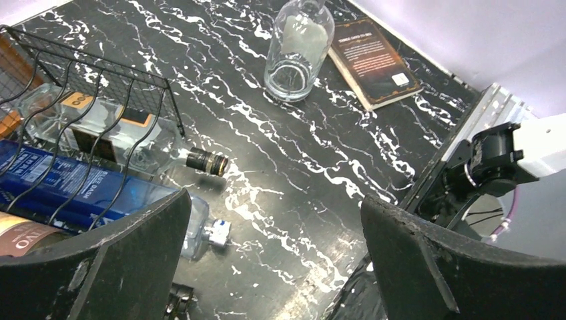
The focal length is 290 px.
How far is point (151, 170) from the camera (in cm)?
39.6
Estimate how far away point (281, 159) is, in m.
0.485
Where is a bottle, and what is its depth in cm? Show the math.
Pixel: (303, 23)
Endpoints: (270, 44), (326, 54)
Size in pixels = √((326 - 270)² + (54 - 44)²) = 57 px
Real size ≈ 8.8 cm
Distance = focal length · real size / size in pixels = 290 · 8.8 / 57 = 44.8 cm
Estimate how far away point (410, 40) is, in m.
0.685
